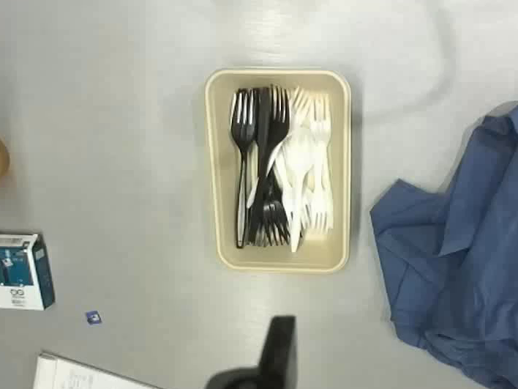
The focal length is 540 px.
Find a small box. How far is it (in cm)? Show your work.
Position in the image: (15, 270)
Endpoints: (12, 231), (27, 310)
Apparent size = √((27 − 12)² + (310 − 231)²) = 80 px
Actual size ≈ 10.4 cm
Depth = focal length × actual size / apparent size = 540 × 10.4 / 80 = 70.2 cm
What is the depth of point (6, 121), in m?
0.64
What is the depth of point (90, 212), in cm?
67.0
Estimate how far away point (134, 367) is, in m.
0.75
